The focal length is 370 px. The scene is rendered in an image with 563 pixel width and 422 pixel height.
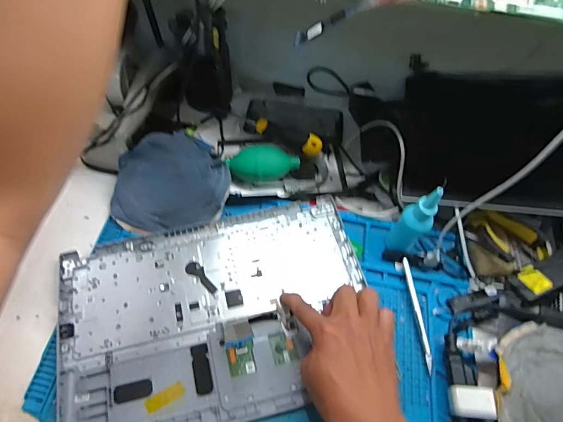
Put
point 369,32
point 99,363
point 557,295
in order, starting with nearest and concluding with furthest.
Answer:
1. point 99,363
2. point 557,295
3. point 369,32

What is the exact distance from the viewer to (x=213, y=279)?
1.472 feet

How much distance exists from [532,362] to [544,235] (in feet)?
0.594

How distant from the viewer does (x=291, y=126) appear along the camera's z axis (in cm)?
59.2

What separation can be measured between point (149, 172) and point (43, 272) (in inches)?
7.31

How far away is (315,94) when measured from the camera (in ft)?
2.139

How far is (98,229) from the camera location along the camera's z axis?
0.493m

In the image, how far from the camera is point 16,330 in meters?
0.410

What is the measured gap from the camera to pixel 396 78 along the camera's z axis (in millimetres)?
601

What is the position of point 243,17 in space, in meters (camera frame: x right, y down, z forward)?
(-0.061, -0.303, 0.585)

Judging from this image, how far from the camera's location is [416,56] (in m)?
0.581

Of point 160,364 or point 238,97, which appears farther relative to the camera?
point 238,97

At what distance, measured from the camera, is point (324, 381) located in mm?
334

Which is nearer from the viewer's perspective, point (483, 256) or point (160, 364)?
point (160, 364)

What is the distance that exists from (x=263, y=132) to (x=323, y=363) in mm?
338

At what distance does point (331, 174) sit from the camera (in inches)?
21.41

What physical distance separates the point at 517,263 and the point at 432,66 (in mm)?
309

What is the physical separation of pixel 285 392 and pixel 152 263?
0.218 meters

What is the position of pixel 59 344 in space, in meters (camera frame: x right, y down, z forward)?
(-0.251, 0.151, 0.396)

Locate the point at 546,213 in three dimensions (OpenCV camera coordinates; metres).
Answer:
(0.325, 0.004, 0.482)

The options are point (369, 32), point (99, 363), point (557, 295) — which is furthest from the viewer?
point (369, 32)

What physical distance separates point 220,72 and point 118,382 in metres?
0.440

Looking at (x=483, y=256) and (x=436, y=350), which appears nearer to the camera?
(x=436, y=350)
